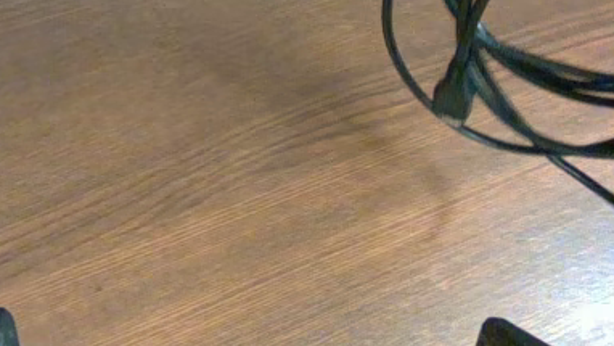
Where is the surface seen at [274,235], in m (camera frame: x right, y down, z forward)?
(-0.023, 0.041, 0.344)

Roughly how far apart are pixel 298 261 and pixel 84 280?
135mm

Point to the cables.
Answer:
(460, 92)

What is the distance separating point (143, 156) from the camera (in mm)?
344

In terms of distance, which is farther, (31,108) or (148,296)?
(31,108)

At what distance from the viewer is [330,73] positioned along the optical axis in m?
0.386

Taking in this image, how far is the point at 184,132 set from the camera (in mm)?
354

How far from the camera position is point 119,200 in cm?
33.3

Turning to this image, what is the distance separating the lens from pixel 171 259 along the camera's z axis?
32.8 cm

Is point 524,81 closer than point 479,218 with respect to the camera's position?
No

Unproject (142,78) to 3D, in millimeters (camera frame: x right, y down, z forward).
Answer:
(-118, -67, 360)

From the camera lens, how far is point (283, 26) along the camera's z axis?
391mm

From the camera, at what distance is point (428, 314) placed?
34.7 centimetres

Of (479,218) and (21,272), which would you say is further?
(479,218)

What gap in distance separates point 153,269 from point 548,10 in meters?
0.366

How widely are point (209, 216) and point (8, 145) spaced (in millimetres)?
143

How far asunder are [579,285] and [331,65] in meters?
0.227

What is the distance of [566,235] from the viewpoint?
37.9cm
